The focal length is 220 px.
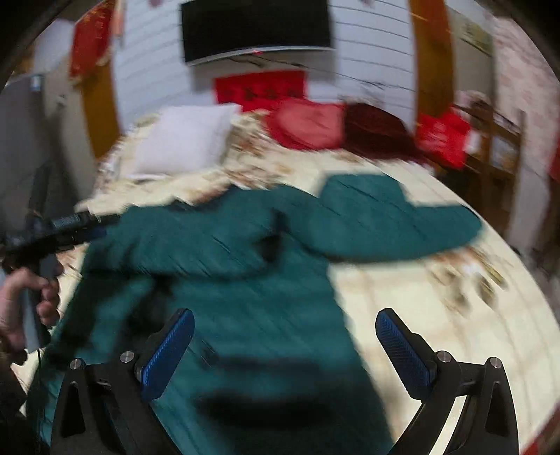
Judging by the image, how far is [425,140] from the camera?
89.5cm

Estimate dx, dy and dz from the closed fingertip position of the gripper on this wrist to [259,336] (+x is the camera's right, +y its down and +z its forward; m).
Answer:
(-0.023, 0.049, 0.069)

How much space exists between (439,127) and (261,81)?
959mm

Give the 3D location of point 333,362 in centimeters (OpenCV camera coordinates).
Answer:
(4.7, 10.3, 17.2)

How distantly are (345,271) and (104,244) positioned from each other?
0.449 meters

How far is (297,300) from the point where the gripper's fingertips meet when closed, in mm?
108

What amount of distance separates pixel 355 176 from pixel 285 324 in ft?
0.874

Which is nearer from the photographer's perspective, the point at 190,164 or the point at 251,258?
the point at 251,258

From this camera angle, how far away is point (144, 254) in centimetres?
30.3

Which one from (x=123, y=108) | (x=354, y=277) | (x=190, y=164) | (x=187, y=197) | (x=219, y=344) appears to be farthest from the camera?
(x=123, y=108)

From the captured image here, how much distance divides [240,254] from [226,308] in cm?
9.4

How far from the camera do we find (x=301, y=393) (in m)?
0.151

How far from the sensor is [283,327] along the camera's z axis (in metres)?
0.206

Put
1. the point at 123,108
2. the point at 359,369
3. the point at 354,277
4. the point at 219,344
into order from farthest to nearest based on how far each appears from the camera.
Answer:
the point at 123,108 > the point at 354,277 > the point at 219,344 > the point at 359,369

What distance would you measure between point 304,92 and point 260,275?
3.476 feet

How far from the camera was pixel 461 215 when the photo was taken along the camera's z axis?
0.334m

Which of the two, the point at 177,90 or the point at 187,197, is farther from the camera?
the point at 177,90

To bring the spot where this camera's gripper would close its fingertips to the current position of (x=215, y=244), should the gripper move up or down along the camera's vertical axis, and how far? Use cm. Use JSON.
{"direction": "up", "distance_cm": 4.2}

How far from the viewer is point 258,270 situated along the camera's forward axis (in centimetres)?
27.4

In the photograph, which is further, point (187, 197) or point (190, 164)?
point (190, 164)

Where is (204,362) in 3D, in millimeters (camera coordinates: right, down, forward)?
(-73, 107, 174)

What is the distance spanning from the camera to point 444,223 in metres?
0.325

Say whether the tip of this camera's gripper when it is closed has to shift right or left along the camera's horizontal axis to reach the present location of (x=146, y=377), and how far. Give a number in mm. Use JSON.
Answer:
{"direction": "left", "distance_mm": 49}

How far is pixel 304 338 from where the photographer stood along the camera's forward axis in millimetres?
195

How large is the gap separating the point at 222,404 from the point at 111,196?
85.8 cm

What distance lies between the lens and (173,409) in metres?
0.130

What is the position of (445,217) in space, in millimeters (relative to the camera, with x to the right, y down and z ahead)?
(324, -61, 338)
